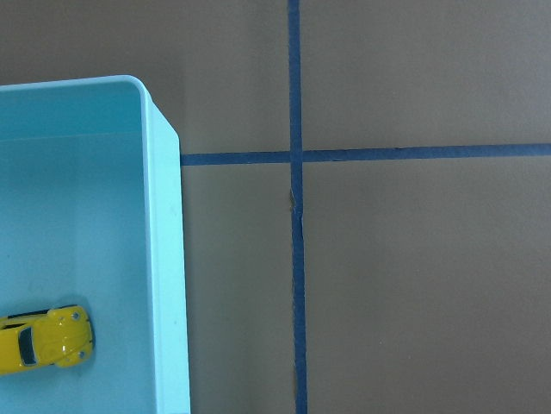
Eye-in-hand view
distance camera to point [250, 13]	14.0 inches
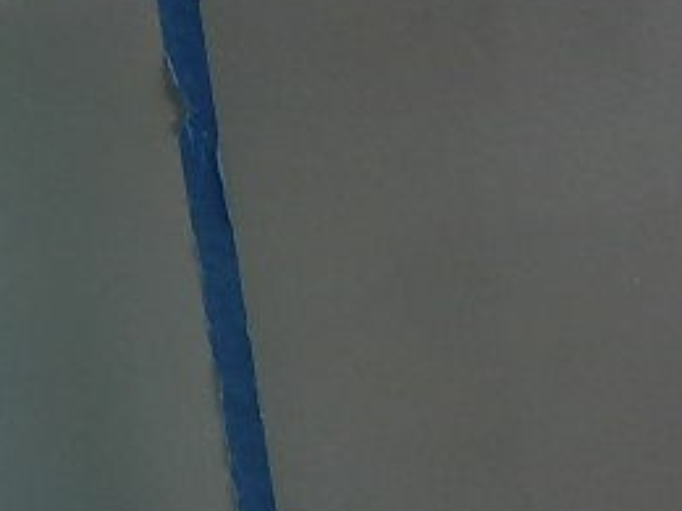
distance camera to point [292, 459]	12.2 inches
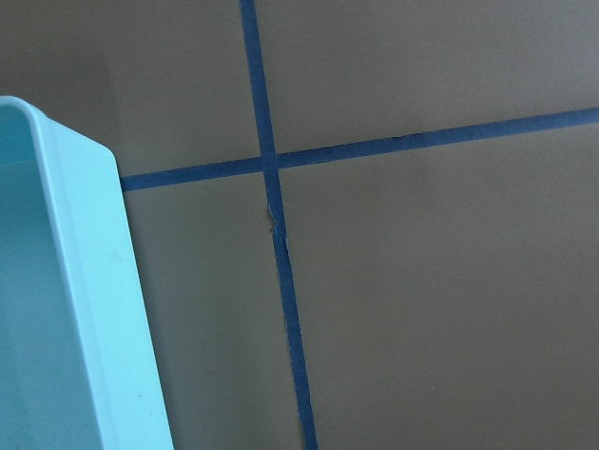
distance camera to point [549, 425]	12.2 inches
